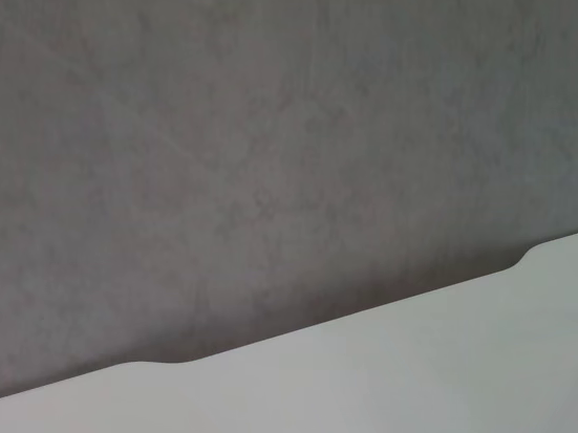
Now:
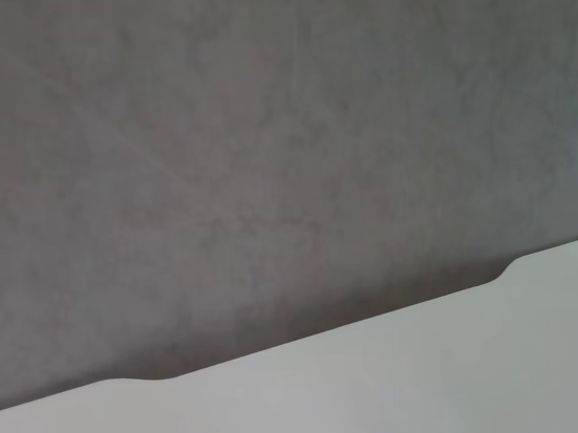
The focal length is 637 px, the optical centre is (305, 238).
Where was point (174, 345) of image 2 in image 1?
[191, 329]
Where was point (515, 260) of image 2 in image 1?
[533, 247]
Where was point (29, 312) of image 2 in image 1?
[50, 296]
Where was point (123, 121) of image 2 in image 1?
[141, 106]
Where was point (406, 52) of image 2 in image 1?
[424, 38]
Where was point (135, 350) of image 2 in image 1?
[153, 334]
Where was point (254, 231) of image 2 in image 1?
[270, 217]
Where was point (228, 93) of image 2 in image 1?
[245, 79]
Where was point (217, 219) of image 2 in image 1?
[234, 205]
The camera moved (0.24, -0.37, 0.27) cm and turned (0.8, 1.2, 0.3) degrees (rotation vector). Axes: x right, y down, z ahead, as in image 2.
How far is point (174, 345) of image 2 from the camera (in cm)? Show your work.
Same point in image 1: (191, 329)
Lens distortion: small
Without the rotation = (191, 329) rotated by (-0.8, -1.2, -0.3) degrees = (177, 339)
Shift in y = 339 − 345 = -6 px, too small to triangulate
Depth by eye ≈ 54.0 cm
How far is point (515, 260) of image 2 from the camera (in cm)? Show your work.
Same point in image 1: (533, 247)
Lens distortion: small
Without the rotation = (533, 247) rotated by (-0.8, -1.2, -0.3) degrees = (518, 255)
Shift in y = 255 − 260 = -5 px, too small to triangulate
Depth by eye ≈ 63.4 cm
